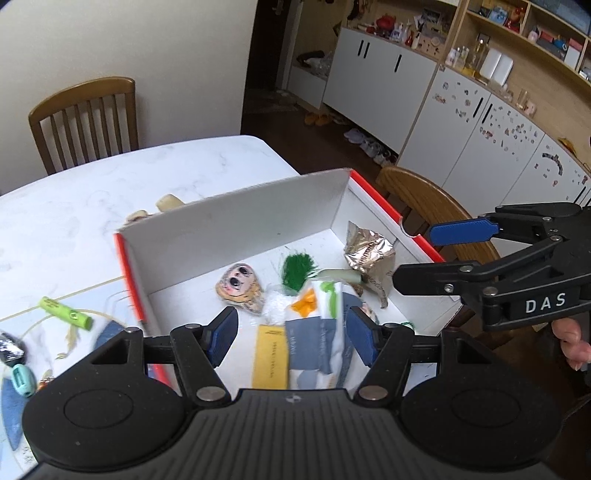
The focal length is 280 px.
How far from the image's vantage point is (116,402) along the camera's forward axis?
0.160ft

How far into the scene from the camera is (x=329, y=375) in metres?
0.195

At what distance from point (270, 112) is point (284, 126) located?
302mm

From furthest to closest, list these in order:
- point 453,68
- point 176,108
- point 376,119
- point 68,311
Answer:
point 376,119
point 453,68
point 176,108
point 68,311

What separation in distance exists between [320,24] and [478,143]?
78.37 inches

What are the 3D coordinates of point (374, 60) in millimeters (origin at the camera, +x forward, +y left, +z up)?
(1709, -630, 1425)

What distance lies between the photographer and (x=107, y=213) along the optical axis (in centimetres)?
35.0

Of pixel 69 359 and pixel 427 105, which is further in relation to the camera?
pixel 427 105

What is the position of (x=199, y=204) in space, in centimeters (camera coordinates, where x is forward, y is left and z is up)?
(24.6, 8.6, 3.9)

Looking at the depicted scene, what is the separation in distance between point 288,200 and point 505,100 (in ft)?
5.431

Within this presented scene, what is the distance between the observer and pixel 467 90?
1244 millimetres

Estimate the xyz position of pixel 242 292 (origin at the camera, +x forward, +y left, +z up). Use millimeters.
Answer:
(281, 52, -48)

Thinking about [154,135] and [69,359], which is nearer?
[69,359]

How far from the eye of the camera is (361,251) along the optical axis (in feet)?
0.989

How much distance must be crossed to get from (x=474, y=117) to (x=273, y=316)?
1.742 m

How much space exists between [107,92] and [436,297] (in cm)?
113.1

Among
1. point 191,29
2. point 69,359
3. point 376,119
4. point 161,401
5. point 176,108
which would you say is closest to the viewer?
point 161,401

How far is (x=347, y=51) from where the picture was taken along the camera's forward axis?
6.114 feet

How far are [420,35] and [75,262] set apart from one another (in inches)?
93.78

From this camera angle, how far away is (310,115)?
238.4cm

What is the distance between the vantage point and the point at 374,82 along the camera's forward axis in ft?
5.915

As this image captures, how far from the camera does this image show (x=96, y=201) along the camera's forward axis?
0.359 metres

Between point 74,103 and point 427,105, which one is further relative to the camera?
point 427,105
